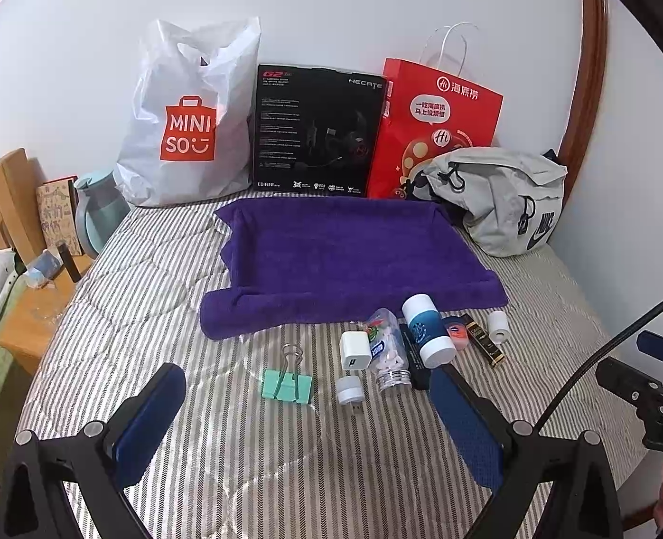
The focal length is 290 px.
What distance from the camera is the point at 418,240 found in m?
0.455

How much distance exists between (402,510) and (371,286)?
0.255 meters

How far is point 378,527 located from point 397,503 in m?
0.026

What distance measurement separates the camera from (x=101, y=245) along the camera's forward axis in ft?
1.381

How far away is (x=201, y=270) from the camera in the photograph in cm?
34.4

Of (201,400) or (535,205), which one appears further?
(535,205)

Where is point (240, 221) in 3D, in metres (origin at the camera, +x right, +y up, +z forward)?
(-0.121, 0.066, 0.376)

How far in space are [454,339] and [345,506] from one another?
8.05 inches

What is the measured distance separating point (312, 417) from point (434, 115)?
47.6 cm

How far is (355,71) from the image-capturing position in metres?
0.400

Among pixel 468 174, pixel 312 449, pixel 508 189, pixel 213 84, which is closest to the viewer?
pixel 312 449

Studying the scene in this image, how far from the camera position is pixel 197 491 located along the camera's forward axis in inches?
6.24

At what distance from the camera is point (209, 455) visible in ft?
0.605

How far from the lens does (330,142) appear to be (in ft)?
1.532

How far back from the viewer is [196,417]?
0.207 m

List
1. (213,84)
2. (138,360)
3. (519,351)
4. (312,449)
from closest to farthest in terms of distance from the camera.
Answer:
1. (312,449)
2. (138,360)
3. (519,351)
4. (213,84)

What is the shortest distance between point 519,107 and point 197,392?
0.812m

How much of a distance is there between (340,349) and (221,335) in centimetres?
12.0

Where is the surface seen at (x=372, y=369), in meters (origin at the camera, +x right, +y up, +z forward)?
(0.040, -0.093, 0.260)

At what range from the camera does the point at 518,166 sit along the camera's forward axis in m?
0.374

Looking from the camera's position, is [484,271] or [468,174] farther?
[468,174]

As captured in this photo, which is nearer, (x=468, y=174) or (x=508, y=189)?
(x=508, y=189)

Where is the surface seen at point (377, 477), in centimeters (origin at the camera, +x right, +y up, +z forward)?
(4.1, -16.8, 19.1)
